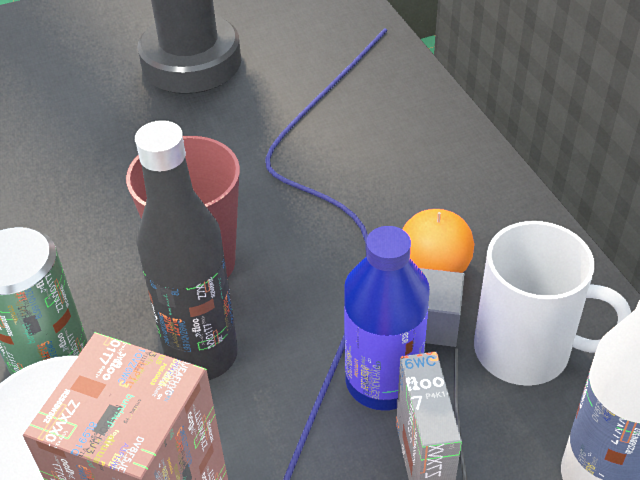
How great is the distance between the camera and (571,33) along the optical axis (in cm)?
110.7

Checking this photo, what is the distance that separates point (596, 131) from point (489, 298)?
1.643 ft

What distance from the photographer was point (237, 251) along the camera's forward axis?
0.84 m

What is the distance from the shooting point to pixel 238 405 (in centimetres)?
73.1

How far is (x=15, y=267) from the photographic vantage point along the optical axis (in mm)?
672

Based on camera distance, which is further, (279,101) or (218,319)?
(279,101)

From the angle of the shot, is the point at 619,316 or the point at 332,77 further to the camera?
the point at 332,77

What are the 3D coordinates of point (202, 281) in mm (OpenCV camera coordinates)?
(-84, 30, 666)

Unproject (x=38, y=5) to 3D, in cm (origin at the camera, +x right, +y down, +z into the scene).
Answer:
(-34.1, -28.4, 113.2)

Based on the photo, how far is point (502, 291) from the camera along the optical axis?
2.215 feet

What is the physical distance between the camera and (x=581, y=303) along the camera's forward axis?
683 mm

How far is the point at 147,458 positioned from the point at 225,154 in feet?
1.16

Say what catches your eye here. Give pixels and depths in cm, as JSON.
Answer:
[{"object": "bottle", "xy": [183, 257], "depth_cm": 64.4}]

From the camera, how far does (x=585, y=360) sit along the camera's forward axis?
0.75m

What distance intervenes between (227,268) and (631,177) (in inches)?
20.70

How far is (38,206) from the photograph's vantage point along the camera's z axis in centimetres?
89.1

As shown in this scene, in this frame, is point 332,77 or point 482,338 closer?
point 482,338

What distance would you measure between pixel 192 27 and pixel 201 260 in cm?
39.9
